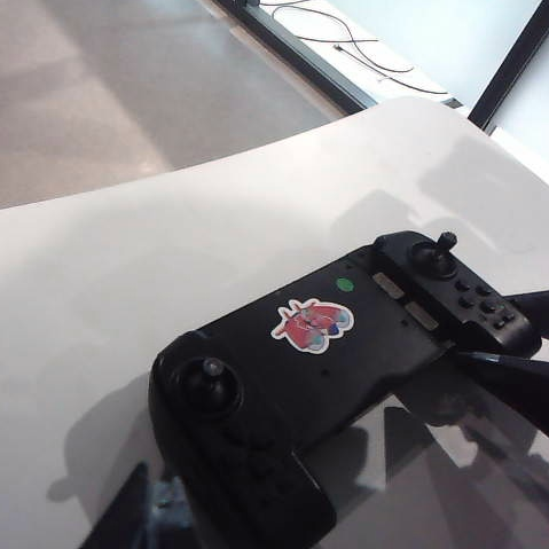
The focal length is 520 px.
Input: Before grasping the red cartoon sticker @ (313, 326), should you move the gripper right? (yes/no)
Output: yes
Input: How far forward is the red cartoon sticker @ (313, 326), measured from the fingertips along where the gripper points?
Output: 17.1 cm
